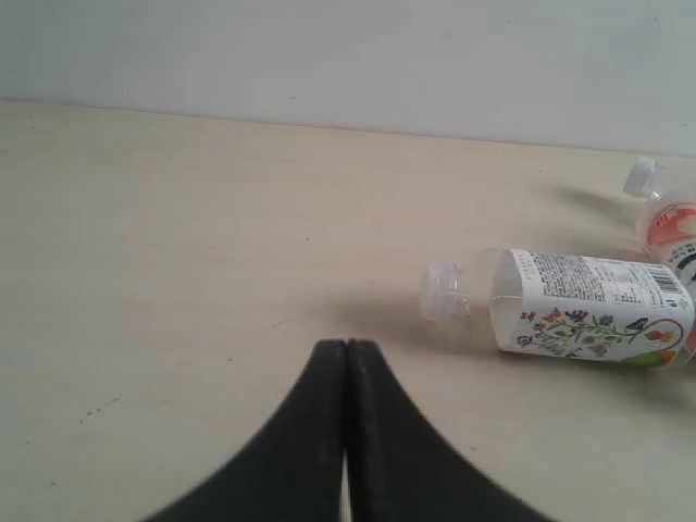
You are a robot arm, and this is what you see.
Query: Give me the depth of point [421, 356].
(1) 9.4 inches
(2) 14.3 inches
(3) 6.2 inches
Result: 2
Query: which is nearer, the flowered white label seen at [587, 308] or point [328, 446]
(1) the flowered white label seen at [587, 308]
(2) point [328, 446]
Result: 2
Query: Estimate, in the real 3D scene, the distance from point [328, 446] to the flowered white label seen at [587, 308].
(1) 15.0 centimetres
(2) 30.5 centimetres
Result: 2
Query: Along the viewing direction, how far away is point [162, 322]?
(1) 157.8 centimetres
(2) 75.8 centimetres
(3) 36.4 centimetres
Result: 3
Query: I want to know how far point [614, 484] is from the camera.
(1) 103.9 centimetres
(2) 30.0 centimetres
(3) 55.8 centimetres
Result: 2
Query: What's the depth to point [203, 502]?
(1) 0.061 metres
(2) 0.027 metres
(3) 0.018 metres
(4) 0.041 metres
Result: 1
